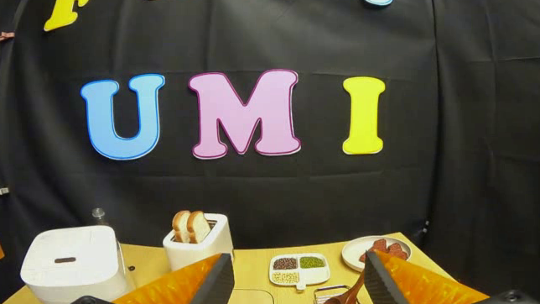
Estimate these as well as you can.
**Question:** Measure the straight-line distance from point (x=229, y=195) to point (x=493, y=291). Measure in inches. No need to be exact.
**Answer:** 42 in

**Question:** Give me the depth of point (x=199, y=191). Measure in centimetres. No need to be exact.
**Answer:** 86 cm

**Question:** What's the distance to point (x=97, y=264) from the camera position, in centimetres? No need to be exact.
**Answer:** 39 cm

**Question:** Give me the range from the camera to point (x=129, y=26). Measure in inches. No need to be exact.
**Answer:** 30 in

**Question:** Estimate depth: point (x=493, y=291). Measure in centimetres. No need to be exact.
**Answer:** 58 cm

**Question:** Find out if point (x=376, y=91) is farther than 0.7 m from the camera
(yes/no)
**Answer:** yes

